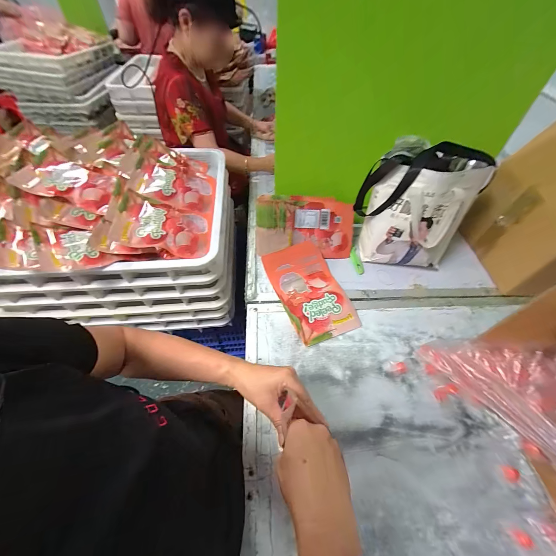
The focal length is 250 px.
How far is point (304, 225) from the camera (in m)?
0.692
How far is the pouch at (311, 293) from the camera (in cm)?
65.8
